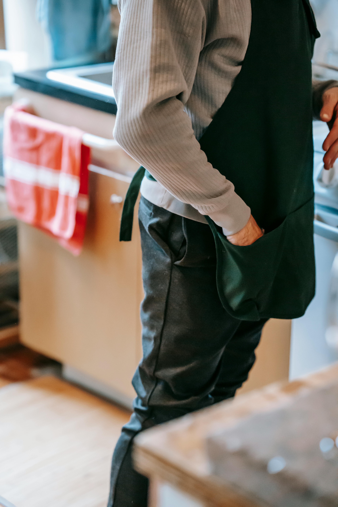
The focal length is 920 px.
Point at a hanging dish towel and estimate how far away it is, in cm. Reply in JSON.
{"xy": [46, 175], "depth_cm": 299.4}
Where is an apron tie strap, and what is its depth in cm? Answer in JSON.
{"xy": [130, 205], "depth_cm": 229.3}
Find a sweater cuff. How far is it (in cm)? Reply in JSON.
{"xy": [232, 216], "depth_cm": 197.5}
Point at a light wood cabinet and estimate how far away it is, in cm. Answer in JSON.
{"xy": [101, 281], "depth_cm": 301.5}
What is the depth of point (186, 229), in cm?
206.6
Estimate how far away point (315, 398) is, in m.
1.471
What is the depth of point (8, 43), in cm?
315.0
